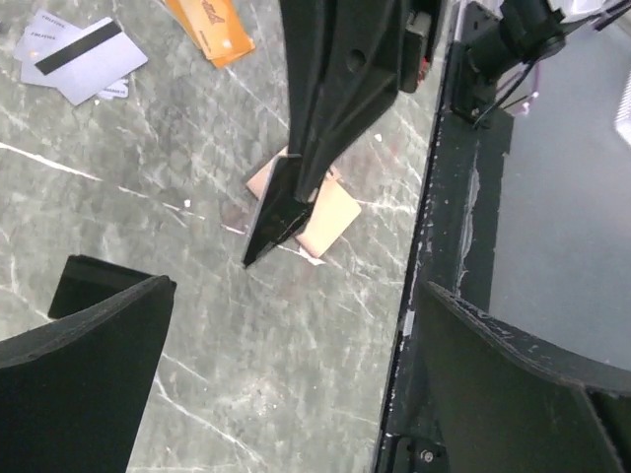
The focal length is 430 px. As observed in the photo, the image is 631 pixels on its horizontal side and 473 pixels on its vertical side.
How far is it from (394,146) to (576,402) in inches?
19.22

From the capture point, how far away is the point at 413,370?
1.551 ft

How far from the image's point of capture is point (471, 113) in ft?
1.910

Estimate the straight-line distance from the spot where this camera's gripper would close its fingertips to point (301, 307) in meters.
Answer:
0.288

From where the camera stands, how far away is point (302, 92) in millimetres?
195

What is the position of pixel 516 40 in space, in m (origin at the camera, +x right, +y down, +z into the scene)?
(0.250, -0.244, 0.531)

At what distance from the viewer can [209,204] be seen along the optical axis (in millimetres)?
413

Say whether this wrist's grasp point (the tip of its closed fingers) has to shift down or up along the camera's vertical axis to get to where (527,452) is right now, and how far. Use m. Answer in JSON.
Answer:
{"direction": "down", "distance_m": 0.019}

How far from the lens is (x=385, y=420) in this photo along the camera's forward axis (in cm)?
44.9

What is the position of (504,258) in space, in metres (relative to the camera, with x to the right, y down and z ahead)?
(0.249, 0.029, 0.563)

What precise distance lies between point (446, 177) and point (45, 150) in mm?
443

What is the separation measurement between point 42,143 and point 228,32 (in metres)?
0.219

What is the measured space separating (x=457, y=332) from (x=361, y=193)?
391mm

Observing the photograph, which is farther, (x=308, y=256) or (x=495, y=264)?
(x=495, y=264)

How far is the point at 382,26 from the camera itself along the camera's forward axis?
0.163m

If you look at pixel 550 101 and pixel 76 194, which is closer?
pixel 76 194

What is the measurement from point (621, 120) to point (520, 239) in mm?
366

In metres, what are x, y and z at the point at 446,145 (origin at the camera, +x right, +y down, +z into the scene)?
(0.171, -0.120, 0.561)

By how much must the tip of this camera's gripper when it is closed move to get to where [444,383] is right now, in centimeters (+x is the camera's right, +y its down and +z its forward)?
(4.4, 2.3, -3.1)

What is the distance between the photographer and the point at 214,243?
407 millimetres

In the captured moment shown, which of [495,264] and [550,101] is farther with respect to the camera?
[550,101]

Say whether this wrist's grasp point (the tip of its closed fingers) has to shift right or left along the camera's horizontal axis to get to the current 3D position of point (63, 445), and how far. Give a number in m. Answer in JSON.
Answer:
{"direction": "left", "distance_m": 0.043}

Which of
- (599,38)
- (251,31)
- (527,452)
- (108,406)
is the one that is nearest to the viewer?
(527,452)

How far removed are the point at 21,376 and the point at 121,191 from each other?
0.338m

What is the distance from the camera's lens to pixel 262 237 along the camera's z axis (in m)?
0.205

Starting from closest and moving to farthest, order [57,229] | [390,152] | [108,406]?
[108,406] → [57,229] → [390,152]

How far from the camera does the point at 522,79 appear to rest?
0.579m
